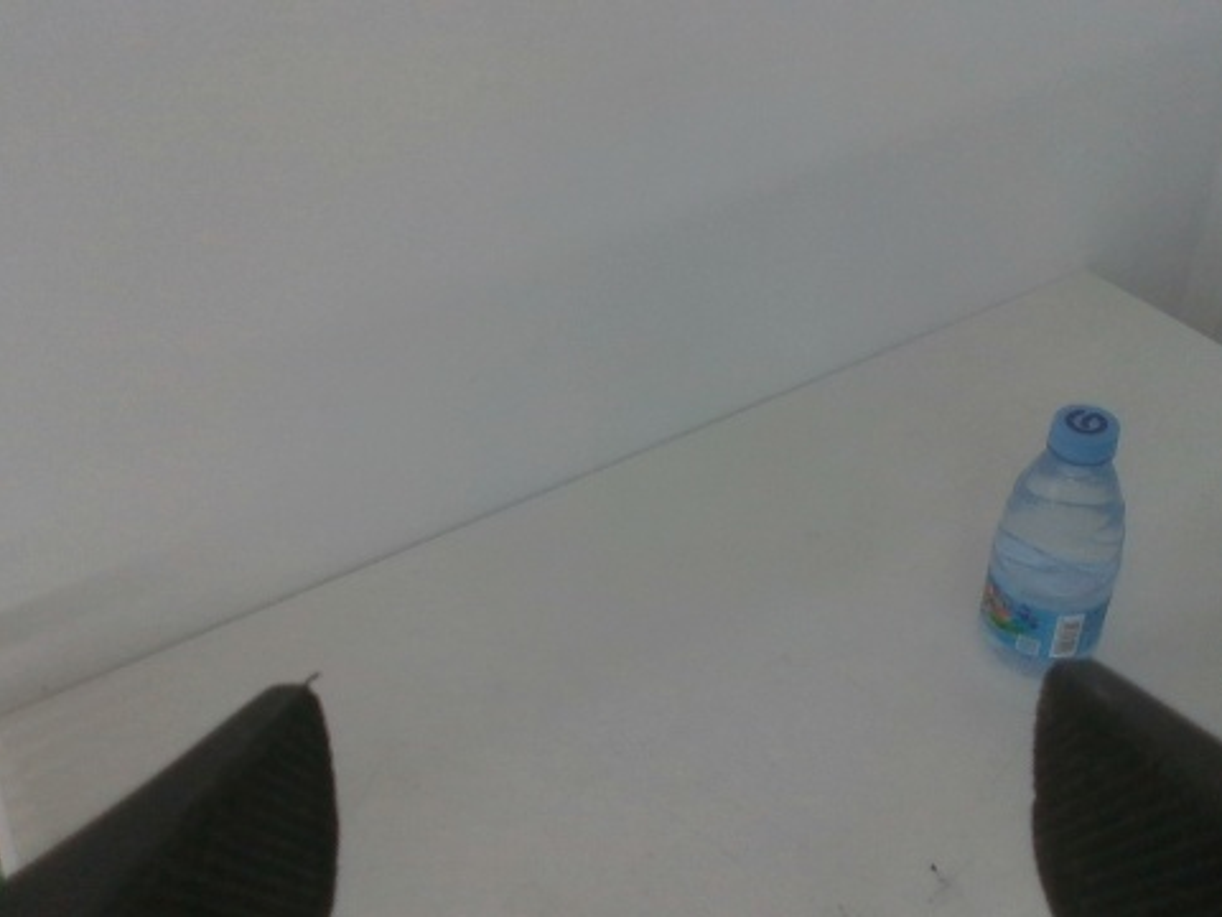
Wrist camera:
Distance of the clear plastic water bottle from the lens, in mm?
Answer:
567 mm
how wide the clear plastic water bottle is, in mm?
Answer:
60 mm
